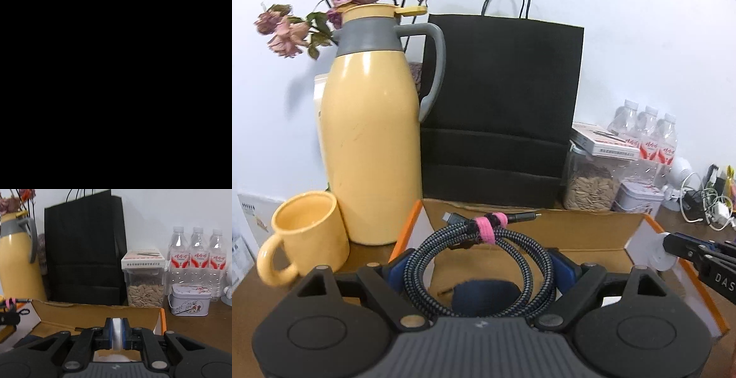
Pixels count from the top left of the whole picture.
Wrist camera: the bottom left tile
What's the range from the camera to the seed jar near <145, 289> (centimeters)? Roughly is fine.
The depth is 37 cm.
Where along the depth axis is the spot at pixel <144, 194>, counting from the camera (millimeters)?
The spot at pixel <144, 194> sits about 404 mm away.
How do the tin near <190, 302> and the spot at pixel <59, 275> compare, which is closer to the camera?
Closer: the tin near <190, 302>
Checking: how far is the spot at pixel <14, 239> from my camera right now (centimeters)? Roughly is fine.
About 33 cm from the camera.
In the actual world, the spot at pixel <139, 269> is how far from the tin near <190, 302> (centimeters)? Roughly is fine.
Around 15 cm.
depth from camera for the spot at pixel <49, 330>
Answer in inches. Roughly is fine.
Somewhere near 13 in.
